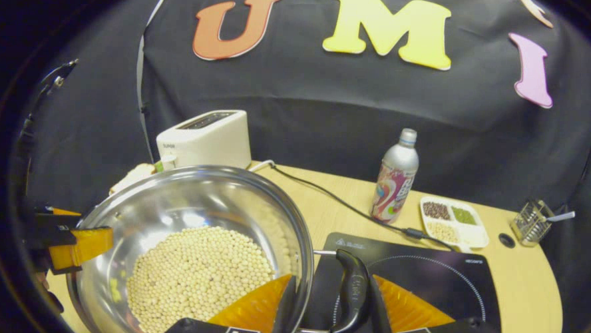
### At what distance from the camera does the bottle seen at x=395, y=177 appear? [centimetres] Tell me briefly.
Maybe 33.6 cm.

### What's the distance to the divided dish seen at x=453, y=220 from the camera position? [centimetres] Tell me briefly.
35.0 cm, roughly.

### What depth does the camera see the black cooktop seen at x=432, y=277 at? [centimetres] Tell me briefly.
20.4 cm from the camera.

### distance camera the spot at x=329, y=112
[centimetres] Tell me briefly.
Its depth is about 59.8 cm.

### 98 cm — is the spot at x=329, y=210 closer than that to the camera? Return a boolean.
True

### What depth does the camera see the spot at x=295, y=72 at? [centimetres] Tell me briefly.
About 56.3 cm from the camera.

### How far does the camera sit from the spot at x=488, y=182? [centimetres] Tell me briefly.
Approximately 47.8 cm.

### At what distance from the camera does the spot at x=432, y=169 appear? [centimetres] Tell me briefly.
I'd estimate 55.3 cm.

